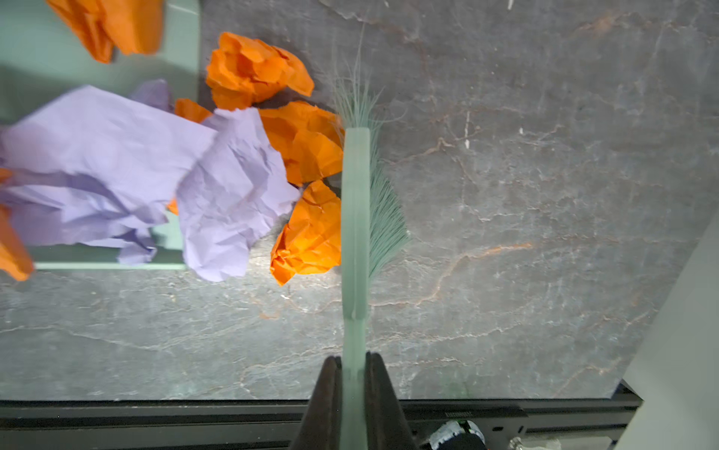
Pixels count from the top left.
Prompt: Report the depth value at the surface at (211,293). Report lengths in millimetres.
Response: 178 mm

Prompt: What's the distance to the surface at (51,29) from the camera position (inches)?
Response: 4.9 in

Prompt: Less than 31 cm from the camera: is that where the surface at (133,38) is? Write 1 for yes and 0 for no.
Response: 1

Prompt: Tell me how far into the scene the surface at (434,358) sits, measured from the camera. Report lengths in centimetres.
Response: 24.4 cm

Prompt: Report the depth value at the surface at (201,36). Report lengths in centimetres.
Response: 13.9 cm

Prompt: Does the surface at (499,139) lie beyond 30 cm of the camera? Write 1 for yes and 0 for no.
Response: 0

